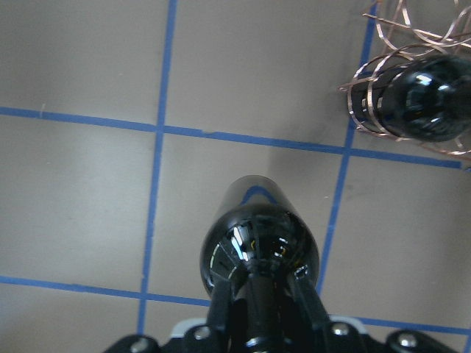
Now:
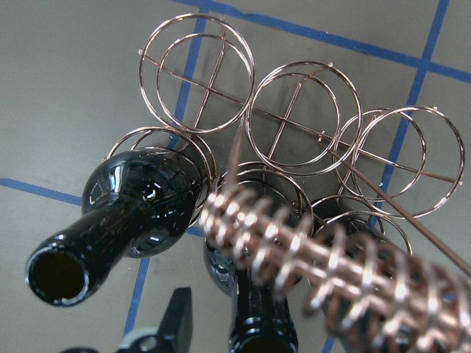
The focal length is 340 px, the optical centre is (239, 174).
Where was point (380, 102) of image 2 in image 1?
out of view
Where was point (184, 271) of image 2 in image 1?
[374, 193]
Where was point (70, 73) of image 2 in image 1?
[267, 29]
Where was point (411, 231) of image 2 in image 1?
out of view
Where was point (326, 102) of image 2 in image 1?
out of view
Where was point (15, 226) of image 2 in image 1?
[222, 174]
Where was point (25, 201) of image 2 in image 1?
[231, 150]
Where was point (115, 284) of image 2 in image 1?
[313, 214]
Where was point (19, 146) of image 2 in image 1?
[224, 101]
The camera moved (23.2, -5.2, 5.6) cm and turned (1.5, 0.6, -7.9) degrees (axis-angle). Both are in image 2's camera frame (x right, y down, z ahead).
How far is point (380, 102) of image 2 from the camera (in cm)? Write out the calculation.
In image 1: out of view, so can't triangulate
Depth by eye ~ 35.9 cm
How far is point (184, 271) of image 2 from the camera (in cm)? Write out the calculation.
In image 1: (374, 193)
Lens distortion: small
Without the rotation = (374, 193) rotated by (-1.5, -0.6, 7.9) degrees = (366, 220)
Disparity in x = 366 - 184 = 182 px
Pixels from centre = 366 - 239 = 127 px
Depth = (focal length * move right - pixels from centre * move ahead) / disparity = (340 * 23.2 - 127 * 5.6) / 182 = (7888 - 711.2) / 182 = 7176.8 / 182 = 39.4 cm
